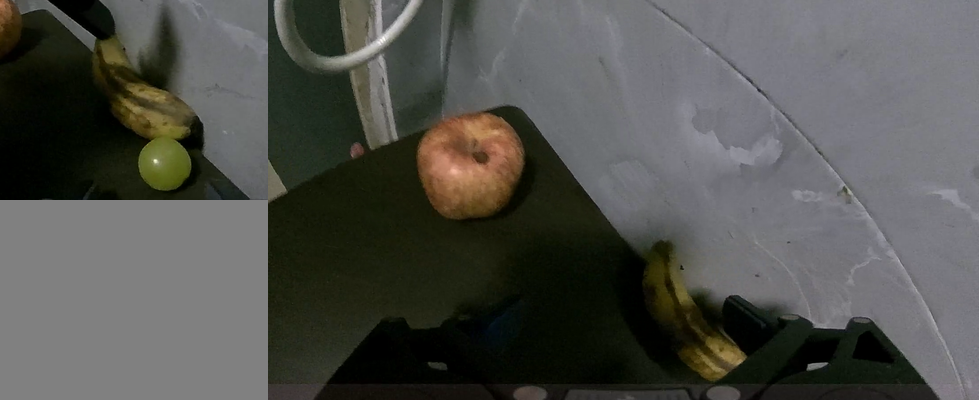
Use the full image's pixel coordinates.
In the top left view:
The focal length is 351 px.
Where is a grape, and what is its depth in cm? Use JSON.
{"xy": [164, 164], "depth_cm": 16.9}
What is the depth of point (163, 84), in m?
0.212
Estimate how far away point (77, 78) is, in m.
0.264
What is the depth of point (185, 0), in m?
0.156
